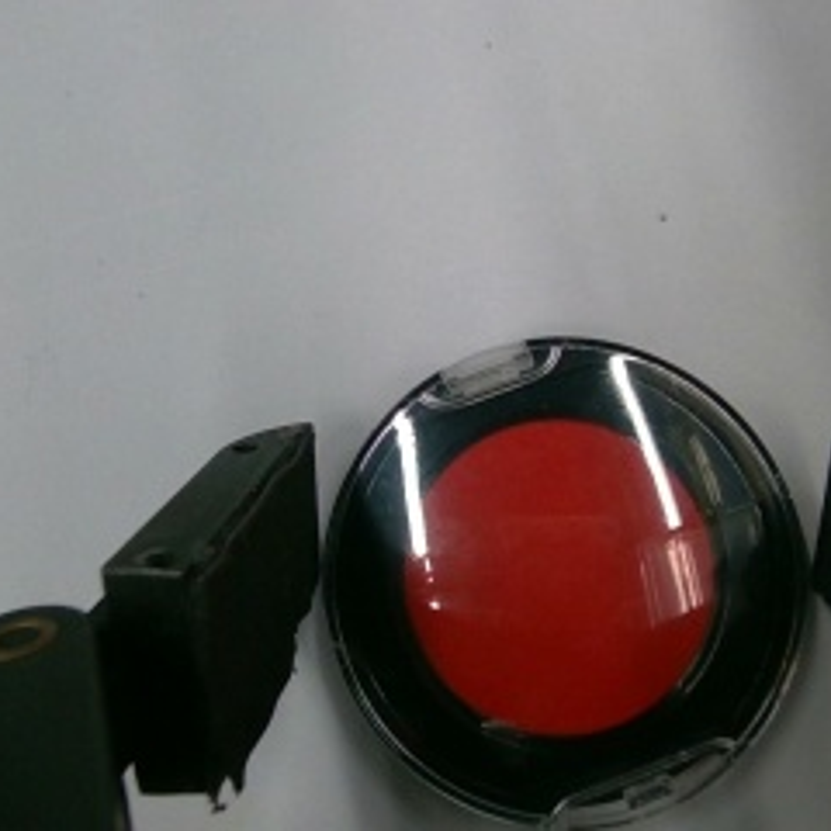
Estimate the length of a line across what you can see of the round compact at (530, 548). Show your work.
Actual size ~ 6.2 cm
Opposite edges: (392, 410), (735, 753)
Size in the image = sqrt((735 - 392)**2 + (753 - 410)**2) = 485 px
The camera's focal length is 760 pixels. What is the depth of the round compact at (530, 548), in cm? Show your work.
Depth = focal length * actual size / size in the image = 760 * 6.2 / 485 = 9.7 cm
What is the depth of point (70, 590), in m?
0.107
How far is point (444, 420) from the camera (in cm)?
10.3
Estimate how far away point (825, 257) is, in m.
0.115
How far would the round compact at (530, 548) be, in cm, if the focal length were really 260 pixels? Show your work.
Depth = focal length * actual size / size in the image = 260 * 6.2 / 485 = 3.3 cm
